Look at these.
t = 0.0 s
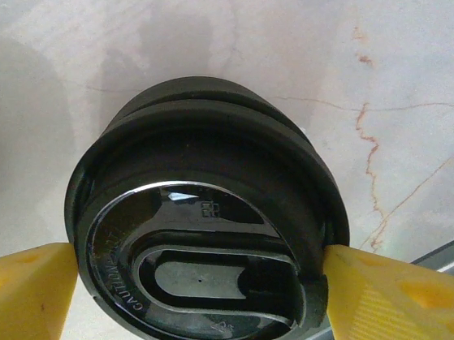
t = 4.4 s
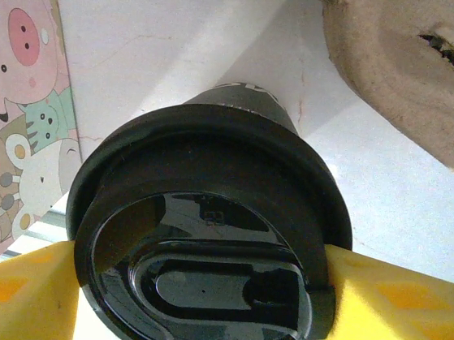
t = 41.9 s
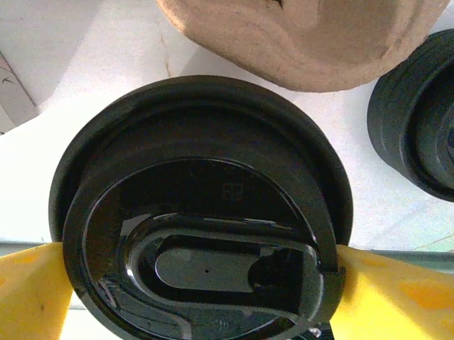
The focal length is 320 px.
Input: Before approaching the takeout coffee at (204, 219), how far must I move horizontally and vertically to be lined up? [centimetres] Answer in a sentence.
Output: The gripper is lined up with the takeout coffee at (204, 219) once it moves 0.1 cm right and 2.2 cm up.
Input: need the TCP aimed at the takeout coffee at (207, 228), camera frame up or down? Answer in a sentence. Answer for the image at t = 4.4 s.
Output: For the fingers to point right at the takeout coffee at (207, 228), the wrist-cam view says move up.
